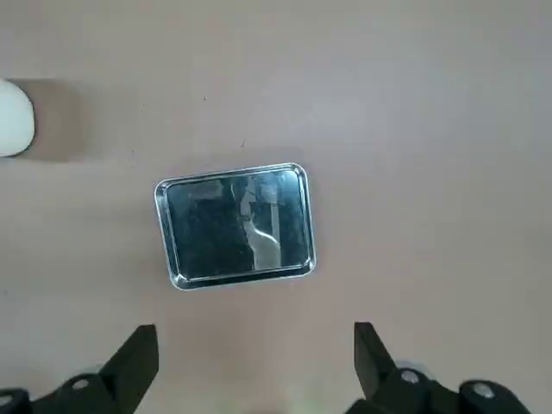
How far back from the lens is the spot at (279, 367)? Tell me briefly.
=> 64.8 cm or so.
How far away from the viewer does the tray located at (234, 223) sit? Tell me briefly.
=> About 59.8 cm from the camera.
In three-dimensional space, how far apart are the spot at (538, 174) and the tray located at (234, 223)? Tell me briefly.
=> approx 55.3 cm
